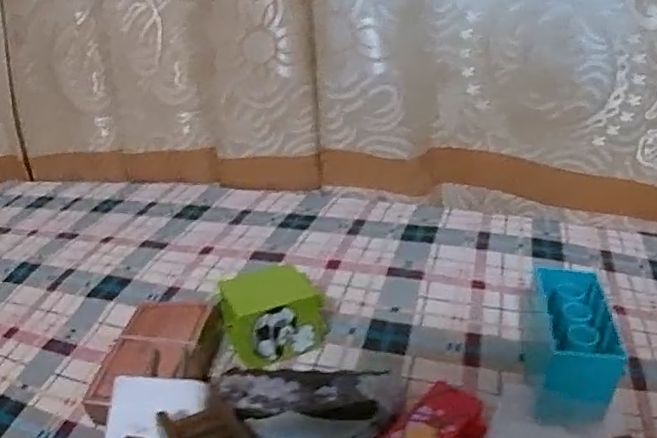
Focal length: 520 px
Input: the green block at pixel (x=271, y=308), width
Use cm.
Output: Something like 4.4 centimeters.
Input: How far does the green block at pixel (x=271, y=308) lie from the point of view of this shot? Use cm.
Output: I'd estimate 21.9 centimeters.
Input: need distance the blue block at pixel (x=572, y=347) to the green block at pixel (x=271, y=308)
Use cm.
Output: approx 12.5 centimeters
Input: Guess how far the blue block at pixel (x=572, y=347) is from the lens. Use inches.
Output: Maybe 7.5 inches.
